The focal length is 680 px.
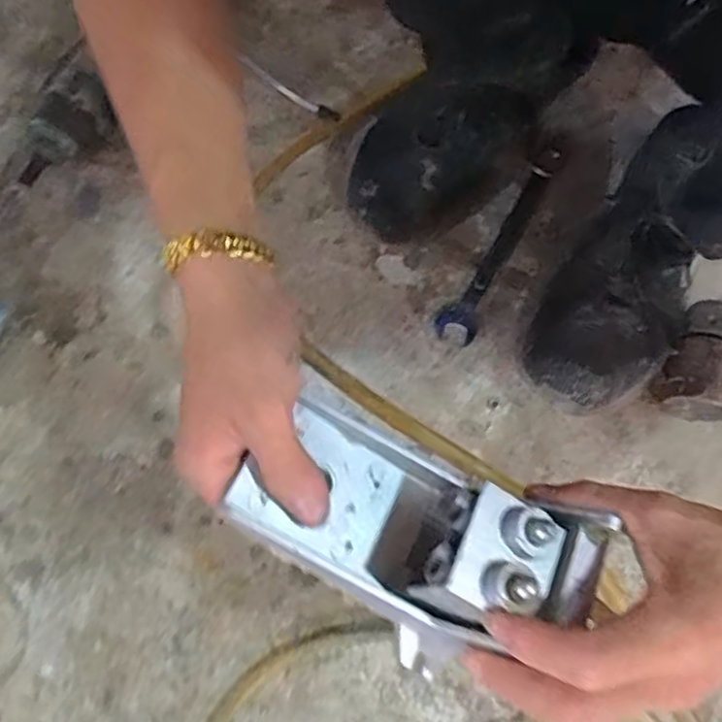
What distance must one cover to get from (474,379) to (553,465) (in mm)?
85

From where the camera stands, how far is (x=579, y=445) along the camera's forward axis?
19.82 inches

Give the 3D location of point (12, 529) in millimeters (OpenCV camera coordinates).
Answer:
(-242, 117, 472)

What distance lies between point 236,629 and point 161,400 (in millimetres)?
170

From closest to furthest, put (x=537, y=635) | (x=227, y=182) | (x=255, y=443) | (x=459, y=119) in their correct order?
(x=537, y=635), (x=255, y=443), (x=227, y=182), (x=459, y=119)

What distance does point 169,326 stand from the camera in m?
0.516

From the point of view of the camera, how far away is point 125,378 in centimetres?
50.4

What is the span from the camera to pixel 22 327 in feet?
1.669

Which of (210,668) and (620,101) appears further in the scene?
(620,101)

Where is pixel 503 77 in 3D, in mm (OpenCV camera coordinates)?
(91, -181, 434)

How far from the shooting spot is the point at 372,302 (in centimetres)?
52.9

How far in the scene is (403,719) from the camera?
0.450m

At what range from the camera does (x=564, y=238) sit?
1.813ft

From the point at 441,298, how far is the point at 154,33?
0.964 feet

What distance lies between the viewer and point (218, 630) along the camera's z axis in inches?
18.11

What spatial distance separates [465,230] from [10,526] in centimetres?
40.2

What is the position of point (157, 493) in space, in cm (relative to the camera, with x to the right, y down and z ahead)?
(-14.4, 9.4, 48.2)

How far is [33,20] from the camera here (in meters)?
0.573

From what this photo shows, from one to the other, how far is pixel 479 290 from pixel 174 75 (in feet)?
0.985

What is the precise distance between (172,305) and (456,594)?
0.339 meters

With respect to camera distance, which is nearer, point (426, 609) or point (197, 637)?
point (426, 609)

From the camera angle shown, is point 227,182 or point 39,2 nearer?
point 227,182

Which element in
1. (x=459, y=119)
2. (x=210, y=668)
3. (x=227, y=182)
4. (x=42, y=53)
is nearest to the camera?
(x=227, y=182)
